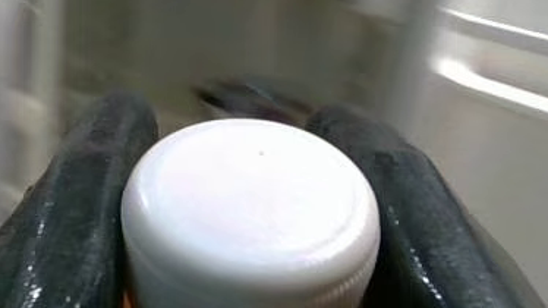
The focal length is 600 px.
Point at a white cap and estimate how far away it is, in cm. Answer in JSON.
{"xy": [249, 245], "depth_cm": 5.8}
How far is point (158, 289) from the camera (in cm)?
6.0
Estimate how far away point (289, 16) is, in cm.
94.0
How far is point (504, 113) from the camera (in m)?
0.466
